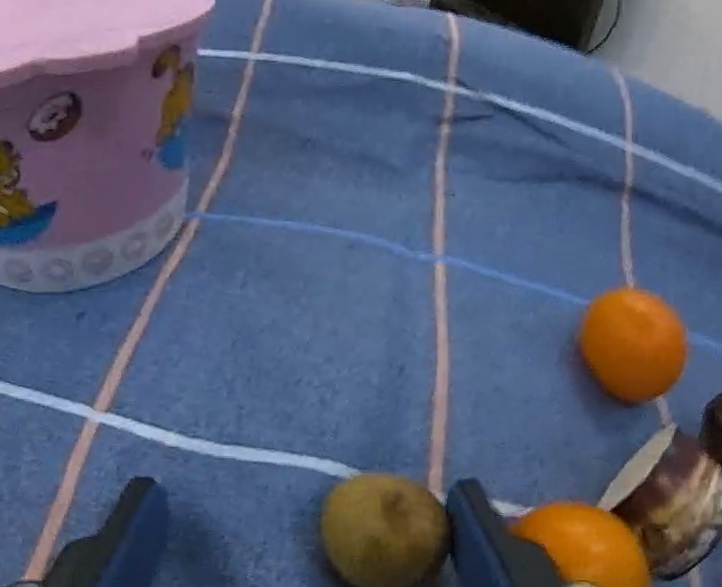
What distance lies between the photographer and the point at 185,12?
0.429 ft

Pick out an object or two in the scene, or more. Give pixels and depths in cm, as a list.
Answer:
- blue checked cloth (231, 367): 14.5 cm
- brown fruit (385, 532): 10.1 cm
- pink lidded mug (53, 153): 12.1 cm

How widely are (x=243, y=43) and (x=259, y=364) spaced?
0.163 metres

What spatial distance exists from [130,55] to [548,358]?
0.502ft

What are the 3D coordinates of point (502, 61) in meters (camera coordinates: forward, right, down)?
(0.237, 0.069, -0.111)

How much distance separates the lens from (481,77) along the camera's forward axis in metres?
0.234

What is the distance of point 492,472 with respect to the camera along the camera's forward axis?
138 mm

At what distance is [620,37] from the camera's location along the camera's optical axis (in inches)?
52.64

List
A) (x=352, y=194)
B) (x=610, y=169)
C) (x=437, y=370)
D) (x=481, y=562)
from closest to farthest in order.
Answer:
1. (x=481, y=562)
2. (x=437, y=370)
3. (x=352, y=194)
4. (x=610, y=169)

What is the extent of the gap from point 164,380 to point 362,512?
66 millimetres

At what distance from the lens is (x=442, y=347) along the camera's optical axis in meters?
0.166

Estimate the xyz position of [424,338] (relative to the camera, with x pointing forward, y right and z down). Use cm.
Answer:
(16.7, 2.0, 1.4)

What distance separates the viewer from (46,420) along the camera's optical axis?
11.9 cm

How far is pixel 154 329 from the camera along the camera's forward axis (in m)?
0.150

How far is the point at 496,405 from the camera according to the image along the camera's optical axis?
0.155 meters

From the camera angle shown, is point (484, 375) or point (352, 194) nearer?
point (484, 375)

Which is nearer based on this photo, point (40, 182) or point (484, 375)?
point (40, 182)

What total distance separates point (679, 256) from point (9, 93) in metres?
0.270
